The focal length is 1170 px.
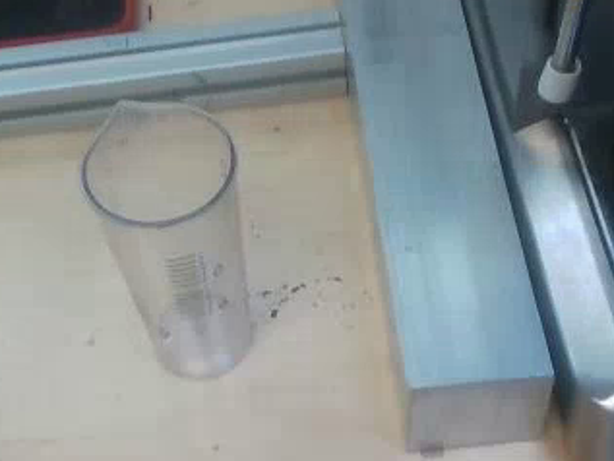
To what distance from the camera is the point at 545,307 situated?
422 mm

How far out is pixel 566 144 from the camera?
0.458 metres

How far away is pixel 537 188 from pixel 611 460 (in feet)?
0.338

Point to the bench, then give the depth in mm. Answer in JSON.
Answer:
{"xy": [18, 398], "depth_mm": 468}

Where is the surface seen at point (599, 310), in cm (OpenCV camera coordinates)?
(10.1, 2.8, 41.3)

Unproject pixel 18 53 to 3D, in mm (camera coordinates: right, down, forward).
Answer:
(-135, -83, 547)

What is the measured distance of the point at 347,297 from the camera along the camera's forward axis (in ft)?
1.602

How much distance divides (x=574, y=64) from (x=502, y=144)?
50mm

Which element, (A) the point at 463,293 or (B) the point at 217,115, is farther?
(B) the point at 217,115

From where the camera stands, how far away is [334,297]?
48.8cm

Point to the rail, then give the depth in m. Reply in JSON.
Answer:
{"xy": [18, 84], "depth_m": 0.535}

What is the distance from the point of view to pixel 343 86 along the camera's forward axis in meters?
0.549

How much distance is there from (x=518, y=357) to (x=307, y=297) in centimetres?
10.9

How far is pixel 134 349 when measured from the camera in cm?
47.8

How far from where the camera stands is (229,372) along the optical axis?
0.469m

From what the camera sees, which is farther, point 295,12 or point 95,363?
point 295,12

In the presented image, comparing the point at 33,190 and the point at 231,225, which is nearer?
the point at 231,225

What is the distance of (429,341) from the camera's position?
41.6cm

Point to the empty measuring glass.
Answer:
(173,243)

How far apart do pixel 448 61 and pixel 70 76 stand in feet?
0.567
